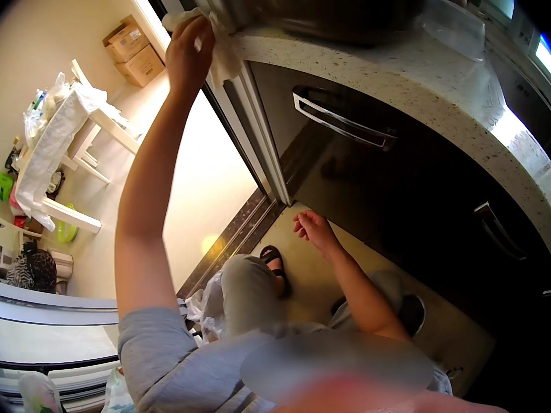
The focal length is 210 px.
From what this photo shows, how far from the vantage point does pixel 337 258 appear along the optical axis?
38.8cm

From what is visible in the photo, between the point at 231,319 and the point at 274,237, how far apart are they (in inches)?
19.87

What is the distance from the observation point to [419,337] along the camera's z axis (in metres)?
0.62

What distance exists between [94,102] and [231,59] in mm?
1073

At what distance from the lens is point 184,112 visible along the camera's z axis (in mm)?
254

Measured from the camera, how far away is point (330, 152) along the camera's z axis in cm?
103.9

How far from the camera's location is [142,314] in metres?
0.15

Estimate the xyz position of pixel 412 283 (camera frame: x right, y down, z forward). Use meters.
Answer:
(0.573, 0.312, 0.696)

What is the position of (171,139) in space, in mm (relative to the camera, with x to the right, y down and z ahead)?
(-138, -92, 250)

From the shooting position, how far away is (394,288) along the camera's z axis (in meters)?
0.38

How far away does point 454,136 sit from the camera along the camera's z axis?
0.17 metres

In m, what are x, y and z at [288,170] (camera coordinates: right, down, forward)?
(0.063, -0.174, 1.016)

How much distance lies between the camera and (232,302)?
0.47 meters

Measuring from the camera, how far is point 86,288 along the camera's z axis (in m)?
1.16
